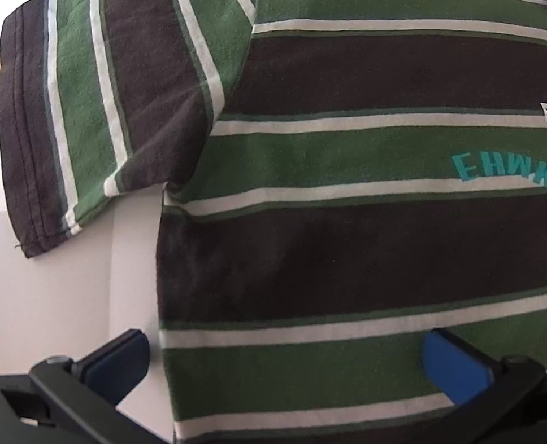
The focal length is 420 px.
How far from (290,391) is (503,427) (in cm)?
8.5

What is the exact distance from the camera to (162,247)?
14.9 centimetres

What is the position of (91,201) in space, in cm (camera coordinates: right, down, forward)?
(-7.3, -0.9, 15.8)

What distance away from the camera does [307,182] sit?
0.161 meters

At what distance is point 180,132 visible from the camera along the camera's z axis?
159mm

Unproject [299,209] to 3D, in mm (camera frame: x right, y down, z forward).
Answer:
(9, -5, 156)

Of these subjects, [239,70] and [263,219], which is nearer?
[263,219]

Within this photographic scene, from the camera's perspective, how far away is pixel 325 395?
140 mm

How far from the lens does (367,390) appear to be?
0.141 metres

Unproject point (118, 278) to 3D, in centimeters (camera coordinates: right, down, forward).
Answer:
(-6.3, 2.3, 16.2)

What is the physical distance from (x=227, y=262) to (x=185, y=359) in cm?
3.7

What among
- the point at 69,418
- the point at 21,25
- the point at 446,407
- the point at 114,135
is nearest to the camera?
the point at 69,418

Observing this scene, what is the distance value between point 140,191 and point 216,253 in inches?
1.80

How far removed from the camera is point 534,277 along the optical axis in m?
0.150

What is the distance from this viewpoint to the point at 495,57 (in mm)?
176

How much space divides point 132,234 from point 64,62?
0.350ft

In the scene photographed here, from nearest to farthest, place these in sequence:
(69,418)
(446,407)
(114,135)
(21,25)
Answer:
(69,418) → (446,407) → (114,135) → (21,25)

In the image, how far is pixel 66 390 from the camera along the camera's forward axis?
0.079 meters

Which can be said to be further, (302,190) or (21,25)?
(21,25)

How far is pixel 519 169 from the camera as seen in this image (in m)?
0.161

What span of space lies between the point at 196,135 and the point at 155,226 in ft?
0.131

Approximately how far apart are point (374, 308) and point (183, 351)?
0.070 metres

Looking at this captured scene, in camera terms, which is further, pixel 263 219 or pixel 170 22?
pixel 170 22
